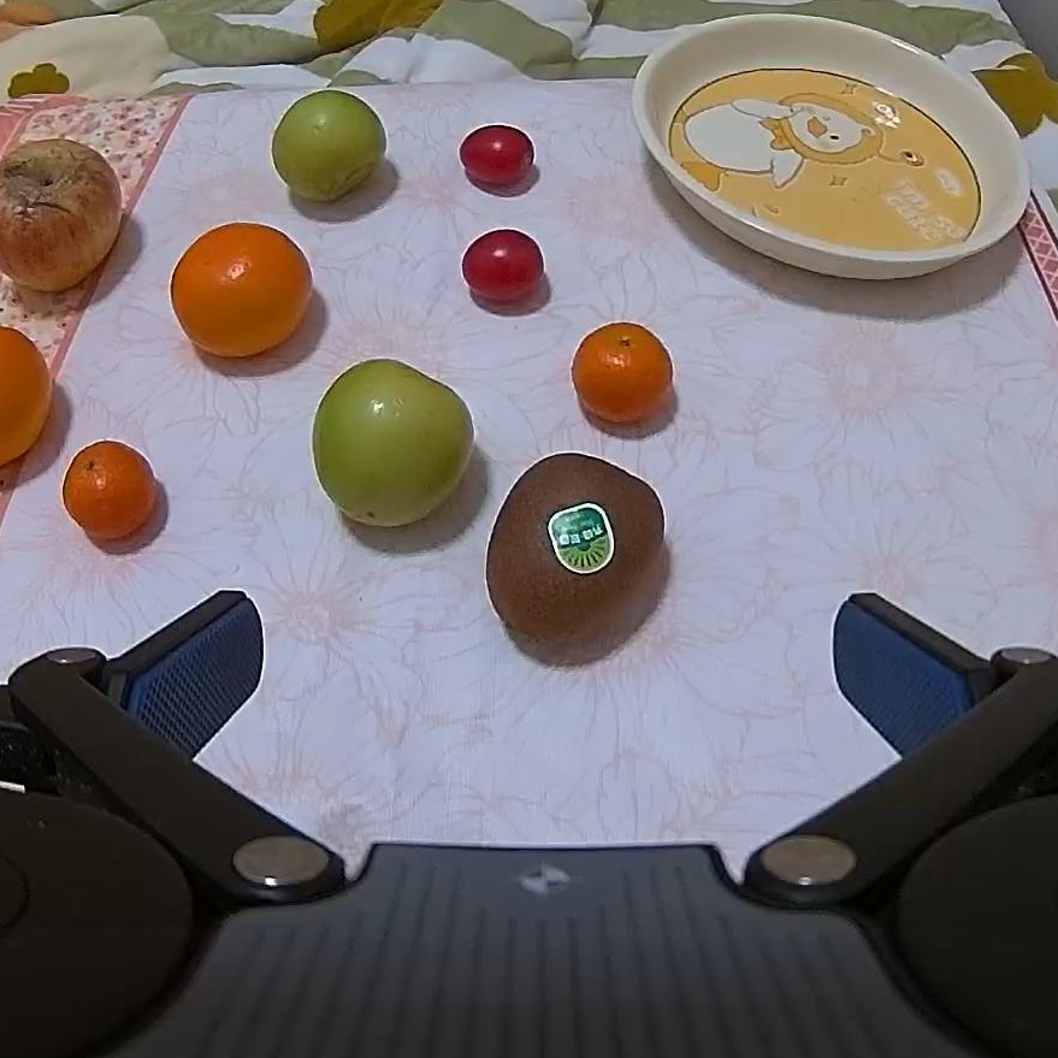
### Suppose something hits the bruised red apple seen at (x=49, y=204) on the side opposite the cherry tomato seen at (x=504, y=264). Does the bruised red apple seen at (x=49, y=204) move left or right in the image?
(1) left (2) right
(2)

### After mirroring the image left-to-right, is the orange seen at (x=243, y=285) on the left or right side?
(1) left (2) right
(2)

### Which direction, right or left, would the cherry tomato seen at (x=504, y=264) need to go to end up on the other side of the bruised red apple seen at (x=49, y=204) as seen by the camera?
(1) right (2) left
(2)

